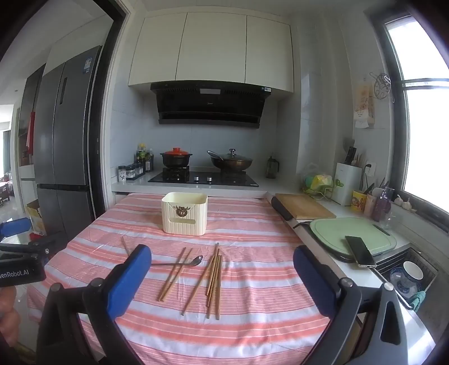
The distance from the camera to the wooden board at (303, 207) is seventy-four centimetres.
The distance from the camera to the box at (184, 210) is fifty-nine centimetres.
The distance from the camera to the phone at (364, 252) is thirty-six centimetres.
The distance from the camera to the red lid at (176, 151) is one hundred twenty-four centimetres.
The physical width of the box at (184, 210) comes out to sixteen centimetres.
